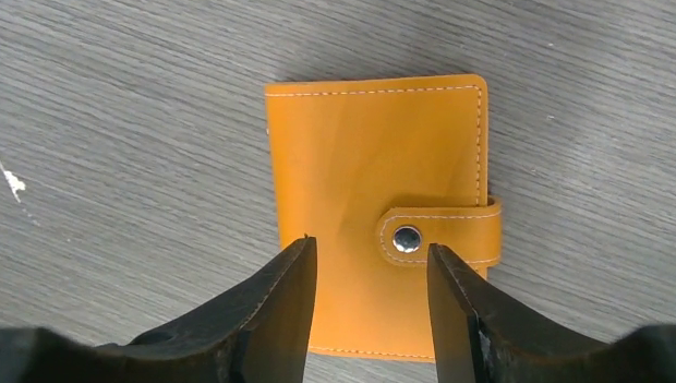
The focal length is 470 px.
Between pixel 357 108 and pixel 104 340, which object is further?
pixel 104 340

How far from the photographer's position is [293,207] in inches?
6.65

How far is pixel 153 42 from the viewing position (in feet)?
0.60

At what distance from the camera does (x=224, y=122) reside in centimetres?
18.6

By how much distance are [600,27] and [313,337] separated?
5.84 inches

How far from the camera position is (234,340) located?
75 mm

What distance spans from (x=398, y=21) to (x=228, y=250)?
0.378 feet

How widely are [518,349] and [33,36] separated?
0.699 feet

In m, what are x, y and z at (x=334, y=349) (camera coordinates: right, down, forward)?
(-0.001, 0.062, 0.183)

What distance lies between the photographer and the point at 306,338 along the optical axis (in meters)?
0.13

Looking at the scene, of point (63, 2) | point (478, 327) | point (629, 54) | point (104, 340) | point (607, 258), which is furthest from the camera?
point (104, 340)

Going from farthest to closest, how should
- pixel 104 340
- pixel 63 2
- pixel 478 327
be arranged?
pixel 104 340 > pixel 63 2 > pixel 478 327

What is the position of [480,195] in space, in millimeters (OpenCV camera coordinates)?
(47, 1, 151)

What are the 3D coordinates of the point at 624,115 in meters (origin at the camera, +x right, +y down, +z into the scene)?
(0.094, -0.025, 0.148)

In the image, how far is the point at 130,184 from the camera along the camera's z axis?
0.21 m

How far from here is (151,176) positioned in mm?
202

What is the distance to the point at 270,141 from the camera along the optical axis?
0.549 ft

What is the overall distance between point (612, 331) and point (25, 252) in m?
0.26

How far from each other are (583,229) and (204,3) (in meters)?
0.16

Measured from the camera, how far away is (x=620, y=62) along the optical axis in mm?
144

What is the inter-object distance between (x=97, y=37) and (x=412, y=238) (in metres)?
0.14

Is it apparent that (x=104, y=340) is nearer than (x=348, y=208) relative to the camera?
No
